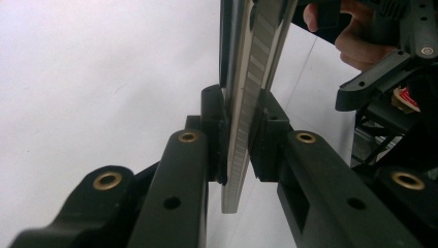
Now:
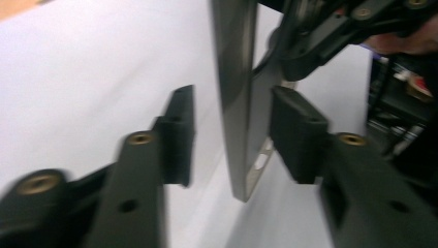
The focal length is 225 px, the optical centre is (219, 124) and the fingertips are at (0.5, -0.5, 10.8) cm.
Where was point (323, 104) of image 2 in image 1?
[317, 110]
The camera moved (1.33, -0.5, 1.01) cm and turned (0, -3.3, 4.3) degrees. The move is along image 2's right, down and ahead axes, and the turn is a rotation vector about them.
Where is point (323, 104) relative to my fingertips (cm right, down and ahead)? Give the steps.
In image 1: (317, 110)
Lens distortion: small
With the camera's turn undone = (317, 110) rotated by (0, 3.3, -4.3) degrees = (331, 102)
Disparity in x = 331 − 323 = 8 px, too small to triangulate
Depth by eye ≈ 32.5 cm
Right of the camera ≈ 15.2 cm
Down from the camera ≈ -2.8 cm
Offset = (right, down, depth) − fingertips = (15.2, -2.8, 32.5) − (0.5, -0.5, 10.8) = (14.7, -2.3, 21.7) cm
Between the fingers? no
